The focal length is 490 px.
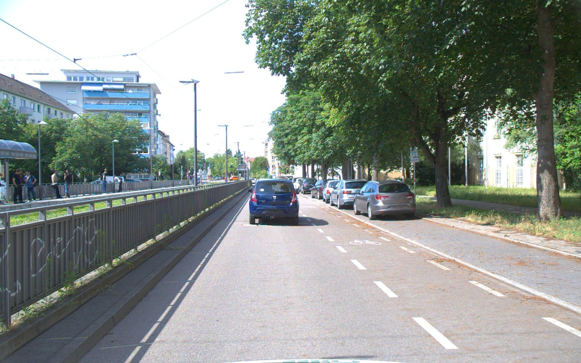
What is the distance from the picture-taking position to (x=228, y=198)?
29.2m

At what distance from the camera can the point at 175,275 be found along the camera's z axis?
25.6 ft

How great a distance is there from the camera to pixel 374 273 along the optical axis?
8.14 metres

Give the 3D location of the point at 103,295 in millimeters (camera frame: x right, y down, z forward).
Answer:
(-2290, 1335, 5831)

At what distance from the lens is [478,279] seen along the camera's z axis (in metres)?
7.64

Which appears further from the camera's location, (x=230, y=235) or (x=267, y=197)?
(x=267, y=197)

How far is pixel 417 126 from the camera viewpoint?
2125 centimetres

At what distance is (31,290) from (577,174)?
127 ft

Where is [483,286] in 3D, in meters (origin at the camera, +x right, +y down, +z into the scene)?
(2.77, 1.51, 7.20)

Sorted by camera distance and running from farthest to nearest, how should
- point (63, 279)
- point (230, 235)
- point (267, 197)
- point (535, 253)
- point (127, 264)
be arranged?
point (267, 197)
point (230, 235)
point (535, 253)
point (127, 264)
point (63, 279)

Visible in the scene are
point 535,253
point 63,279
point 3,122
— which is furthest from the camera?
point 3,122

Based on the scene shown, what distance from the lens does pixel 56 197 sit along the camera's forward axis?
31684 millimetres

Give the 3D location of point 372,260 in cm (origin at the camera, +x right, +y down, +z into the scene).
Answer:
(148, 151, 944)

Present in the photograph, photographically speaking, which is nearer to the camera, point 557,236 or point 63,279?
point 63,279

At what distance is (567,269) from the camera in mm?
8188

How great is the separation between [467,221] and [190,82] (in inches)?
409

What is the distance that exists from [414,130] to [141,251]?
15998mm

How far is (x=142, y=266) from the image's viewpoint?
309 inches

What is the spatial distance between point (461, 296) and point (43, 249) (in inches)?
201

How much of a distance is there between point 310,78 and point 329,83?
0.83 m

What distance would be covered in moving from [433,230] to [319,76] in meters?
6.32

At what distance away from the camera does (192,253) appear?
32.8 ft
